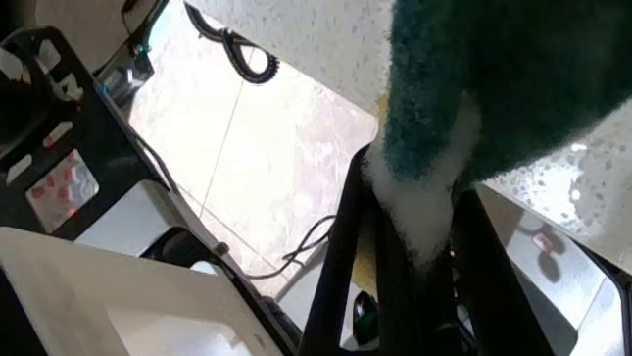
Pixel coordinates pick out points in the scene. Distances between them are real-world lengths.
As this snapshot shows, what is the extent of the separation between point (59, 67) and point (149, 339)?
34.0cm

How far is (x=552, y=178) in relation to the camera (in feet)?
0.961

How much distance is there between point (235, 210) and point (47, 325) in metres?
1.433

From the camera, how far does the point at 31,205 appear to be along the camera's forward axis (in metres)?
0.566

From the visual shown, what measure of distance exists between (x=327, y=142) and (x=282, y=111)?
156mm

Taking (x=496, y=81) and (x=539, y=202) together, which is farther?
(x=539, y=202)

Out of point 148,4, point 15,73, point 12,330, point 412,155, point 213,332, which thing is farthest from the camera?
point 148,4

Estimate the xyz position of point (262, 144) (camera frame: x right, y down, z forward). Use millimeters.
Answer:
(-135, -82, 1602)

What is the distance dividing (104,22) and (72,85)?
147.7 centimetres

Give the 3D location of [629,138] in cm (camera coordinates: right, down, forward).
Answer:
(13.8, -1.7, 26.9)

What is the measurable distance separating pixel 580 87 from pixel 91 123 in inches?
20.90

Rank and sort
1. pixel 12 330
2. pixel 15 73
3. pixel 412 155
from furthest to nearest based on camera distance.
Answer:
pixel 15 73, pixel 12 330, pixel 412 155

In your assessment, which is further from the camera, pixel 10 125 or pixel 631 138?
pixel 10 125

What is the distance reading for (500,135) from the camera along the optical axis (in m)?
0.093

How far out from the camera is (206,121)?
1717 mm

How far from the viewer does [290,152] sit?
1.543 meters

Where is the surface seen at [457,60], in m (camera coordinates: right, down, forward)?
(0.020, -0.016, 0.087)

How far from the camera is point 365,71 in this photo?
0.354 metres

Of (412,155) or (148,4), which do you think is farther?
(148,4)

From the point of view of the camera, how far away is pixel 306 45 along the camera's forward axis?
0.381 metres

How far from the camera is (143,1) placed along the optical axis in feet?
5.947

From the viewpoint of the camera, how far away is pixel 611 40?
9.2 centimetres

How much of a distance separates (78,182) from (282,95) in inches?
40.03
